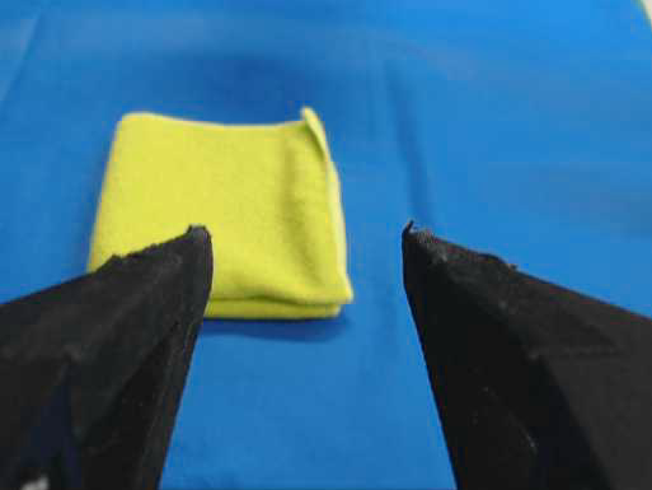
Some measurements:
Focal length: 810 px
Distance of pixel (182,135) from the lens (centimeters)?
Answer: It's about 51.6 cm away.
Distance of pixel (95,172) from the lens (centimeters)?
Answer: It's about 50.7 cm away.
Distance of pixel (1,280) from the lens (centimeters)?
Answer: It's about 43.6 cm away.
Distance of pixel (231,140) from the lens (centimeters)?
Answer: It's about 51.8 cm away.
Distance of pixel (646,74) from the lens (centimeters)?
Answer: It's about 65.0 cm away.
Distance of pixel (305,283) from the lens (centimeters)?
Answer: It's about 43.4 cm away.
